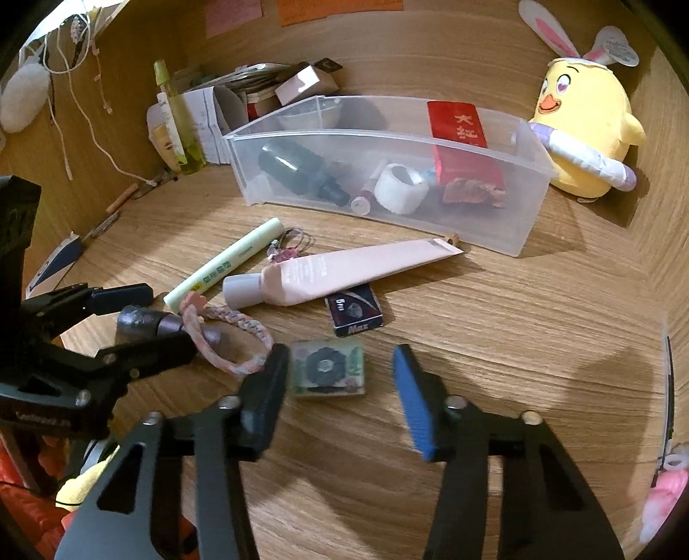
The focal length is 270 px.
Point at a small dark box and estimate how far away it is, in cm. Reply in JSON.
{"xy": [355, 314], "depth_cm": 14.1}
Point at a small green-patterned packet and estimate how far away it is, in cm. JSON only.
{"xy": [328, 372], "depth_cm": 11.4}
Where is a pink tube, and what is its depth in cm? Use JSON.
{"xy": [344, 271], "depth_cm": 15.3}
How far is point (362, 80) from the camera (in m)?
0.327
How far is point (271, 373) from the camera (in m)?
0.092
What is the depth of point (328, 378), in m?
0.113
